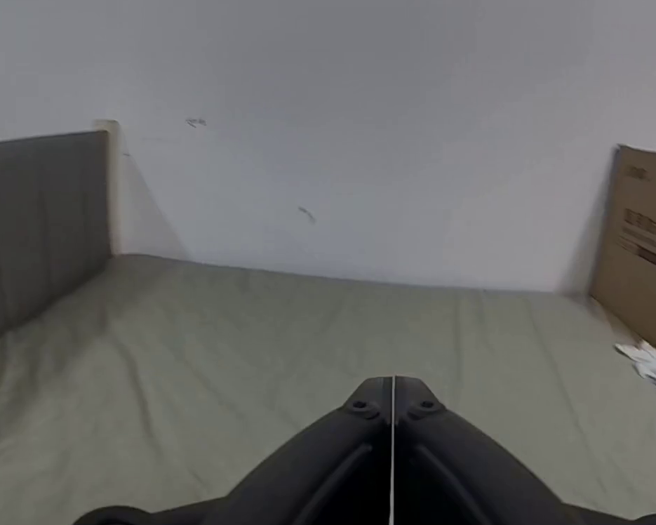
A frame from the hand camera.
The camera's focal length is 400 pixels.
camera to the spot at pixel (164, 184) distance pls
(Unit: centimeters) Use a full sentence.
Seen from the camera, the spot at pixel (164, 184) lies at a depth of 109.9 centimeters.

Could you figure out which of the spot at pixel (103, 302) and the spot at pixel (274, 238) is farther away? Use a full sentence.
Of the two, the spot at pixel (103, 302) and the spot at pixel (274, 238), the farther is the spot at pixel (274, 238).

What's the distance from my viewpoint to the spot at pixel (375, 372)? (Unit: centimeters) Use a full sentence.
From where the picture was taken, the spot at pixel (375, 372) is about 70.7 centimeters away.

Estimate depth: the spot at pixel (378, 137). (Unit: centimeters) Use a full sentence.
The distance from the camera to the spot at pixel (378, 137) comes out to 102.4 centimeters.

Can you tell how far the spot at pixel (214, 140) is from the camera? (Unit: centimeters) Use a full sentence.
The scene depth at the spot at pixel (214, 140) is 105.1 centimeters.

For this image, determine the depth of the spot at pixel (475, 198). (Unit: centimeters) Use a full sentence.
Measured from the camera, the spot at pixel (475, 198) is 106.2 centimeters away.

